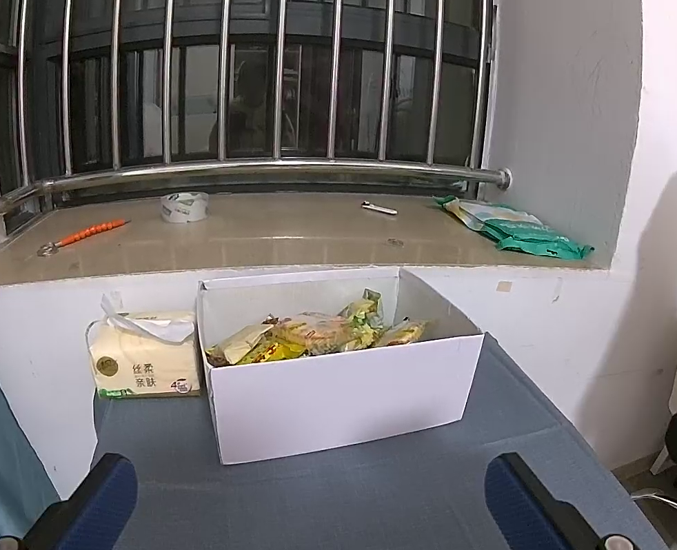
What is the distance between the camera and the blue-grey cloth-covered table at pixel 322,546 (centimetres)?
~30.2 centimetres.
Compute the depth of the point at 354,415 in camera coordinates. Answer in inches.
~16.0 inches.
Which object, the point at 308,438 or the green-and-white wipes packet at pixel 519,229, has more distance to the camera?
The green-and-white wipes packet at pixel 519,229.
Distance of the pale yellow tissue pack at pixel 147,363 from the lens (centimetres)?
~44.7 centimetres.
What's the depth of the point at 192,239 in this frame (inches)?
~26.9 inches.
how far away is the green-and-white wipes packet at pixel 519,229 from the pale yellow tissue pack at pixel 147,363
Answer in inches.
~27.5 inches.
